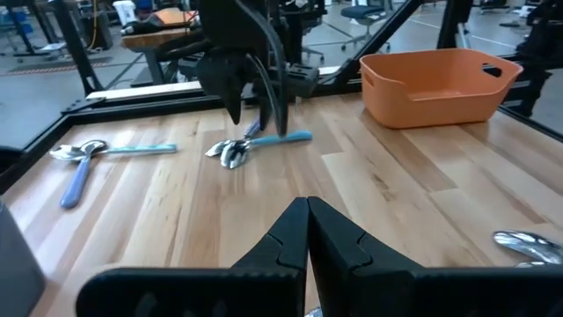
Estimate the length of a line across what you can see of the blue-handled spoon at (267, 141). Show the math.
True size ≈ 12.3 cm
Opposite edges: (220, 159), (299, 130)
Size in pixels = √((299 − 220)² + (159 − 130)²) = 84 px
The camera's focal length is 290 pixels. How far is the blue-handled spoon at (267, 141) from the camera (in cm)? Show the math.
Distance = focal length × true size ÷ size in pixels = 290 × 12.3 ÷ 84 = 42.5 cm
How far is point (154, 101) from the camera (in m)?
0.573
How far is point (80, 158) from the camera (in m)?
0.409
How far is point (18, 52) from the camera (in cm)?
470.4
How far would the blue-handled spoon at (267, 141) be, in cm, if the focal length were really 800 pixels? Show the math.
Distance = focal length × true size ÷ size in pixels = 800 × 12.3 ÷ 84 = 117.1 cm
